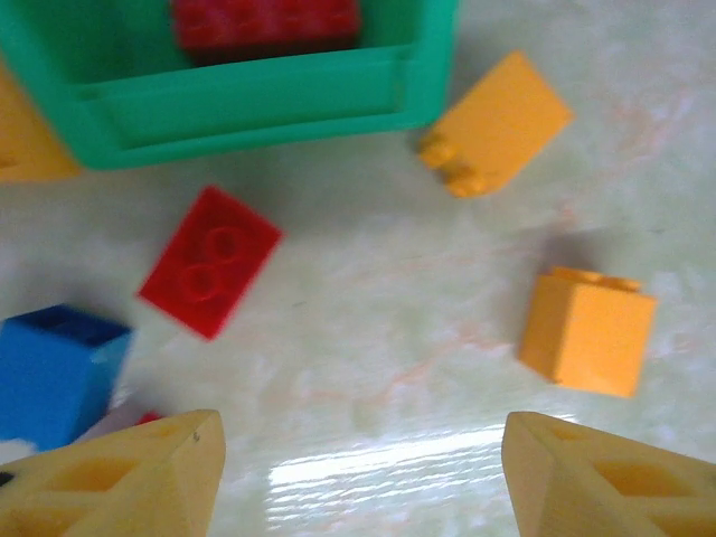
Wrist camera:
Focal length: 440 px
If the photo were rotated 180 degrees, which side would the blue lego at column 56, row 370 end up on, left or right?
Right.
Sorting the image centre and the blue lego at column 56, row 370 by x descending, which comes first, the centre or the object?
The centre.
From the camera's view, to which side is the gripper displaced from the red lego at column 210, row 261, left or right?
Right.
